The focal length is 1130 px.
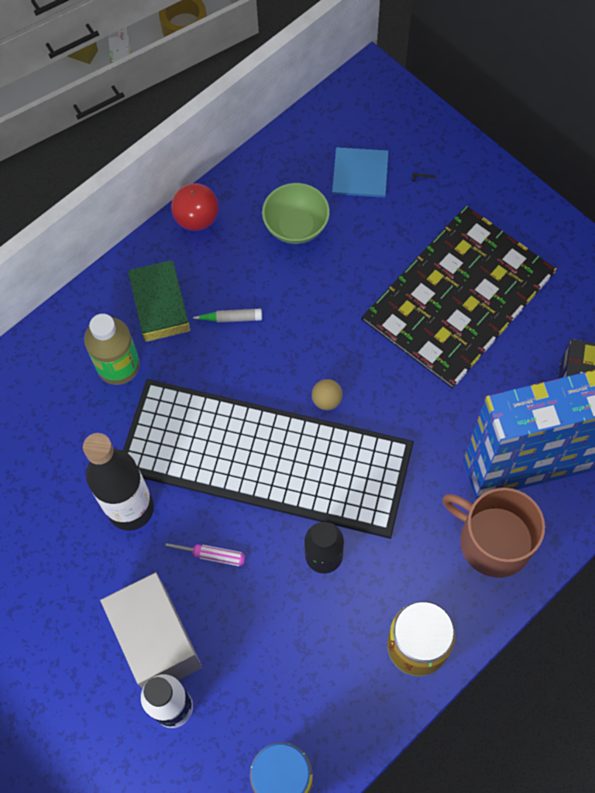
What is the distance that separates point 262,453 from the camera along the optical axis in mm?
1444

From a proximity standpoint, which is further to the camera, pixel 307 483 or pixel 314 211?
pixel 314 211

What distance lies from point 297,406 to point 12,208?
46.27 inches

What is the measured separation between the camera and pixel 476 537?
1.407 m

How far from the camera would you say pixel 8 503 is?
4.723 ft

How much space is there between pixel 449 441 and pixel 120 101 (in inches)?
54.66

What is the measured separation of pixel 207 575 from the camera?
140.0 centimetres

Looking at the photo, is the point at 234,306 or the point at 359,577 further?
the point at 234,306

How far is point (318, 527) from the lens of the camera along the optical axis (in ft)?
4.334

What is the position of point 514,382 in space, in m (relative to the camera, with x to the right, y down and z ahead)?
(0.284, -0.018, 1.489)

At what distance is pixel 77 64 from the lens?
2.526 metres

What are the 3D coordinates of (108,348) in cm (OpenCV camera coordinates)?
(-23.6, -5.9, 141.3)

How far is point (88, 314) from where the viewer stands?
1539mm

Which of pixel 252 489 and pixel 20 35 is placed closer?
pixel 252 489

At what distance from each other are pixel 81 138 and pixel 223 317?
1.115 meters

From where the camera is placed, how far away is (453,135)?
64.45 inches

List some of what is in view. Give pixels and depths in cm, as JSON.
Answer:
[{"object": "tile", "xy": [360, 172], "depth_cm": 161.0}, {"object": "bottle", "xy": [324, 547], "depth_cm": 131.5}]

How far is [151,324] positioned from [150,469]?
0.197m
